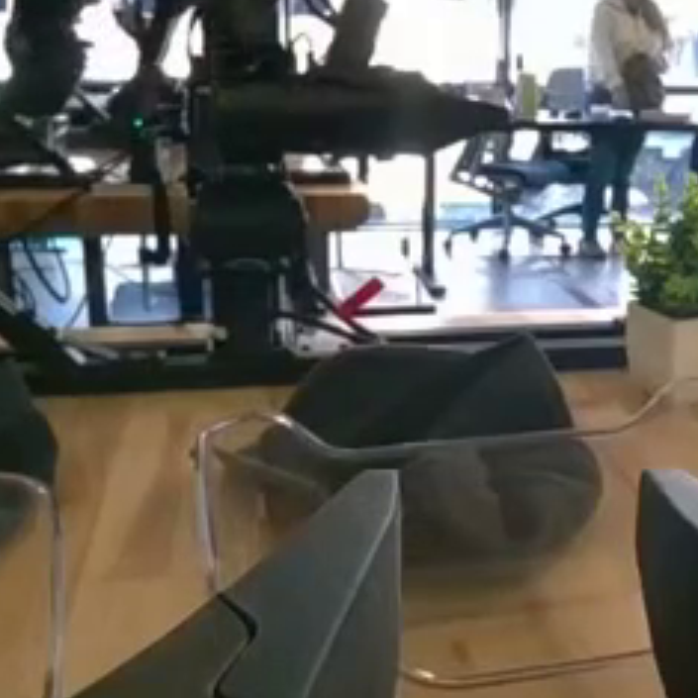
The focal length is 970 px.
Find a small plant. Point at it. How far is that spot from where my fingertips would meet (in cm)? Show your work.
Where the fingertips would meet: at (542, 527), depth: about 10.9 cm
Small plant: at (693, 256), depth: about 70.4 cm
Ahead = object depth - fingertip depth = 70.4 - 10.9 = 59.5 cm
Right of the fingertips: about 16.7 cm
Down from the fingertips: about -9.5 cm
Total distance = sqrt(ahead^2 + right^2 + down^2) = sqrt(59.5^2 + 16.7^2 + (-9.5)^2) = 62.5 cm
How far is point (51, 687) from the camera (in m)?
0.394
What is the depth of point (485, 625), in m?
0.442
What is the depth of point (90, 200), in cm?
168.4
